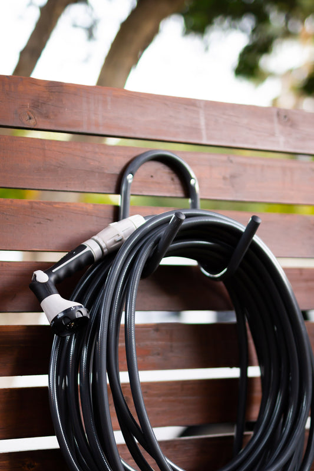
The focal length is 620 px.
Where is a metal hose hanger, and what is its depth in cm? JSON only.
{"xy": [164, 159], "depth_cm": 132.5}
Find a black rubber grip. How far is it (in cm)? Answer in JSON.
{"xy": [70, 263], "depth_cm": 111.2}
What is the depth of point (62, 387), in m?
1.080
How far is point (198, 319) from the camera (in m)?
1.309
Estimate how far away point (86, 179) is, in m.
1.257
